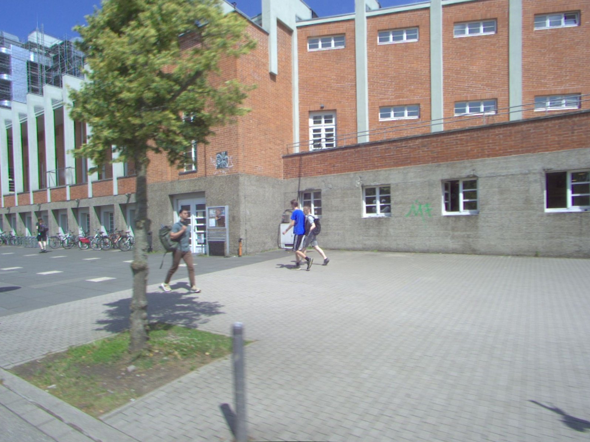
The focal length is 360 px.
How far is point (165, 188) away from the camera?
1622 cm

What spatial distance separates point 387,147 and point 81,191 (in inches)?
824

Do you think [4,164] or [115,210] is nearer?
[115,210]

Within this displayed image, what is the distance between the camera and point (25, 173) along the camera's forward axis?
3518 cm

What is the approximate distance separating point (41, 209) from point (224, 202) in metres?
22.3

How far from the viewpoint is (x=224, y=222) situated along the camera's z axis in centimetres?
1366

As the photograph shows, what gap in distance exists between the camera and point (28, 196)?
29.0m

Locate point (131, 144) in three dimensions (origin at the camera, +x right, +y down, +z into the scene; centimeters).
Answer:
(-206, -93, 454)

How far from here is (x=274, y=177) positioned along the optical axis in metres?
15.7

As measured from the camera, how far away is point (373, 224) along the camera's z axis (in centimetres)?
1400

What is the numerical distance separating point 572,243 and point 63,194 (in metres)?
29.1

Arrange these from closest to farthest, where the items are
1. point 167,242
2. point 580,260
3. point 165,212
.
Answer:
point 167,242 → point 580,260 → point 165,212

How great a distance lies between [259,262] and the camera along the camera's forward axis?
11.5m

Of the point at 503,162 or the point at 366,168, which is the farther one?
the point at 366,168

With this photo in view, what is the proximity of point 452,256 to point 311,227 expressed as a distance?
5.14 meters

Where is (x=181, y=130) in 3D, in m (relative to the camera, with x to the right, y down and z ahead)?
(-1.32, -1.01, 4.24)

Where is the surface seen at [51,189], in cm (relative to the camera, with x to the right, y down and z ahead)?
(-1822, -230, 2687)

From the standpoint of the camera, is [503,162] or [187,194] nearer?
[503,162]

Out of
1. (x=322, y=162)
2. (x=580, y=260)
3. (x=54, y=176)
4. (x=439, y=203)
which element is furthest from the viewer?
(x=54, y=176)

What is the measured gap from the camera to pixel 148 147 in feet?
12.5

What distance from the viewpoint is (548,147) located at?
10989 millimetres

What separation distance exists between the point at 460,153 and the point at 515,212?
2.51 metres

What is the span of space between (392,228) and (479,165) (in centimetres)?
354
